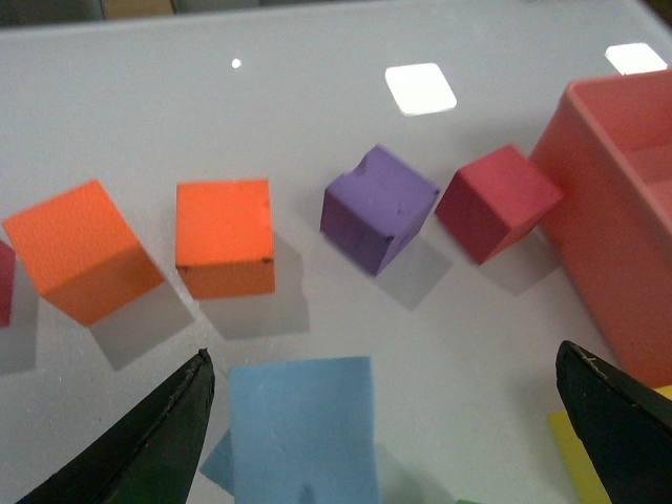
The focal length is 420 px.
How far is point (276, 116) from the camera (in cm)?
38.7
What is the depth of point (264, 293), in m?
0.30
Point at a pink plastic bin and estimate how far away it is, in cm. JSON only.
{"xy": [603, 147], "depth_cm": 27.7}
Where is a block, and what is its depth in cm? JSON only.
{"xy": [85, 261], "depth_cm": 23.8}
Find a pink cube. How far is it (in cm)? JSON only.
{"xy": [498, 196], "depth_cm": 29.7}
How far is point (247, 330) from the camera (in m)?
0.30
